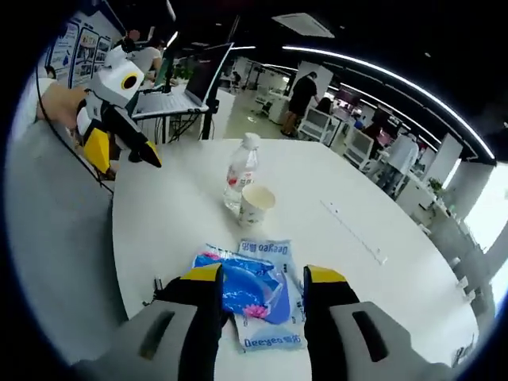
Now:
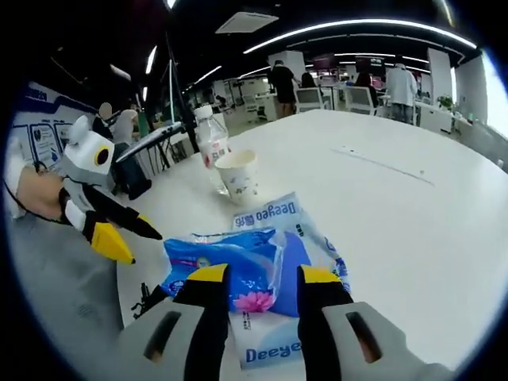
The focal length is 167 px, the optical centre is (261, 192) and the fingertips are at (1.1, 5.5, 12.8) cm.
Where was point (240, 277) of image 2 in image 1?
[247, 292]
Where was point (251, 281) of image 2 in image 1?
[254, 297]
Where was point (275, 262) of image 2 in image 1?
[274, 291]
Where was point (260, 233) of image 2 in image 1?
[263, 265]
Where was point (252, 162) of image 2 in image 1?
[272, 208]
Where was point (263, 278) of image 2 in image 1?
[261, 296]
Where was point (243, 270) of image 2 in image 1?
[250, 289]
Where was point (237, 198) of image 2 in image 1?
[246, 224]
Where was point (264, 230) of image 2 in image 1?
[265, 263]
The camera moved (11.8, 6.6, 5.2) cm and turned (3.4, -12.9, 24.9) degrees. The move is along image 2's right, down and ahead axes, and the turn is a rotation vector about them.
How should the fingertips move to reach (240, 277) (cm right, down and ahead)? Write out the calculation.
Same point in image 1: (247, 292)
Lens distortion: too large to triangulate
Depth ≈ 15.2 cm
Right of the camera ≈ -2.1 cm
Down from the camera ≈ 8.5 cm
Offset = (right, down, depth) − fingertips = (-2.1, 8.5, 15.2) − (1.1, 5.5, 12.8) = (-3.2, 3.0, 2.4) cm
Between the fingers? no
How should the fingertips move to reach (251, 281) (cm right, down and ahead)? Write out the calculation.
Same point in image 1: (254, 297)
Lens distortion: too large to triangulate
Depth ≈ 14.7 cm
Right of the camera ≈ -1.0 cm
Down from the camera ≈ 8.7 cm
Offset = (right, down, depth) − fingertips = (-1.0, 8.7, 14.7) − (1.1, 5.5, 12.8) = (-2.1, 3.2, 1.9) cm
Between the fingers? no
